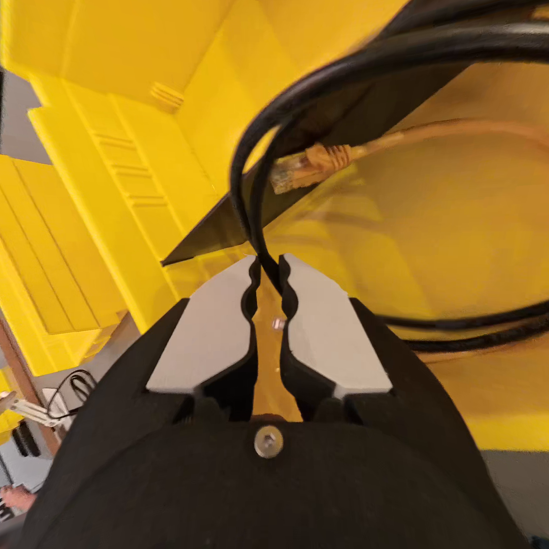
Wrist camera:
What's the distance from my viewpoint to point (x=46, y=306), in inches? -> 11.0 in, roughly.
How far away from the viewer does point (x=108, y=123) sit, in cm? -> Around 16.2 cm.
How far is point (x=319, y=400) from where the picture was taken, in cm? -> 6.8 cm or so.
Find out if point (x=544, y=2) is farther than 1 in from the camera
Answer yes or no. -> Yes
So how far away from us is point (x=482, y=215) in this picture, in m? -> Close to 0.122 m.
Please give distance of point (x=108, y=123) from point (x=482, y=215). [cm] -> About 23.5 cm.
